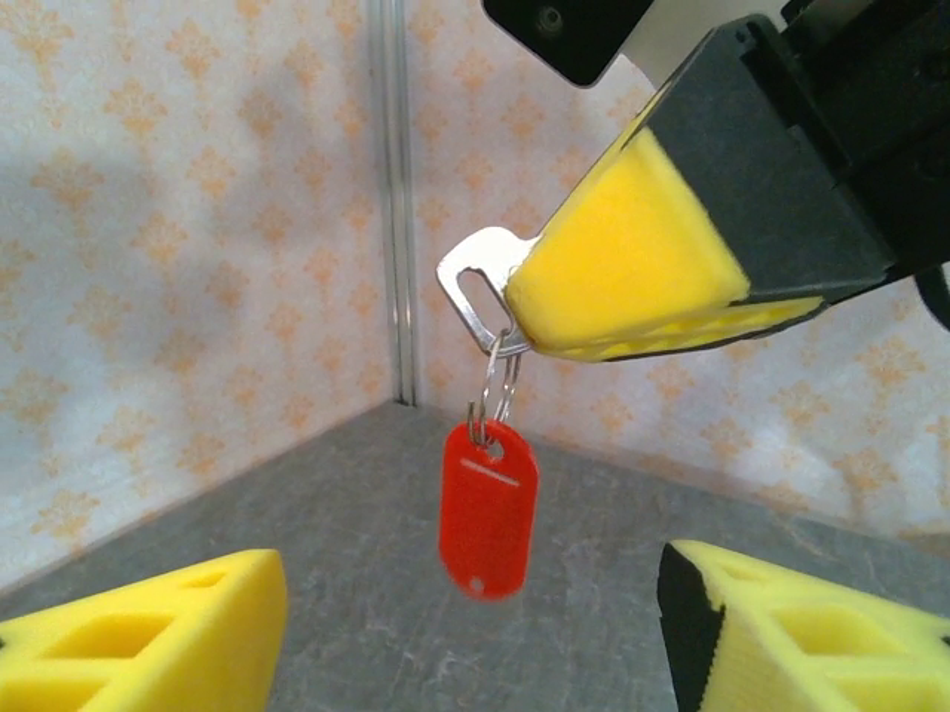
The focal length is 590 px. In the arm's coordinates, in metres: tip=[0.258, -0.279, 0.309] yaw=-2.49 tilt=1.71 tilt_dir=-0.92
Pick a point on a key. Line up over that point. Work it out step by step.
Key: at (472, 287)
Spot straight below the gripper: below the picture
Gap right in the picture: about -0.001 m
Gap up in the picture: about 0.031 m
Picture right, in the arm's axes = (cos(yaw), sin(yaw)) = (cos(-2.49), sin(-2.49)) = (-0.795, -0.606)
Picture up, in the arm's axes = (-sin(yaw), cos(yaw)) = (0.606, -0.795)
Move = gap right * picture right + gap up * picture up = -0.001 * (-0.795, -0.606) + 0.031 * (0.606, -0.795) = (0.020, -0.024) m
Target = tip + move = (0.258, -0.279) + (0.020, -0.024) = (0.278, -0.303) m
Length of the move = sqrt(0.020^2 + (-0.024)^2) = 0.031 m
Lined up before the move (within 0.02 m)? 0.031 >= 0.02, so no
